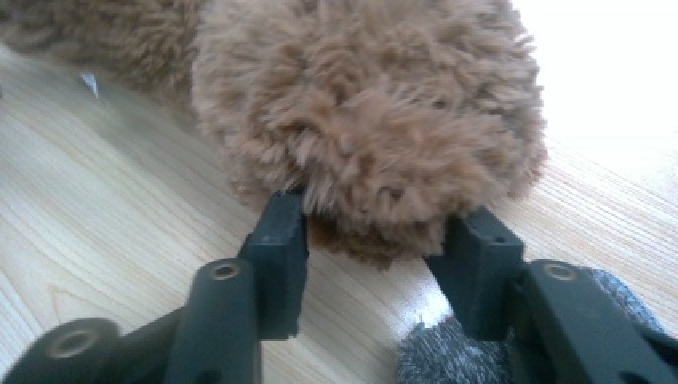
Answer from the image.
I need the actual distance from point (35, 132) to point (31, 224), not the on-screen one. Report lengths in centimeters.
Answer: 7.3cm
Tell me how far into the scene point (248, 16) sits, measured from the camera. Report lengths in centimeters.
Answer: 10.0cm
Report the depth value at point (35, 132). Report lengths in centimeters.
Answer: 23.2cm
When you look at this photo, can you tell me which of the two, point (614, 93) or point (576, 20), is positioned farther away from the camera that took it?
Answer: point (576, 20)
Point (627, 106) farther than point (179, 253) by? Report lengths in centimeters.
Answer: 2.8cm
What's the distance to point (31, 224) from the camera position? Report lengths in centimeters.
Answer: 19.8cm
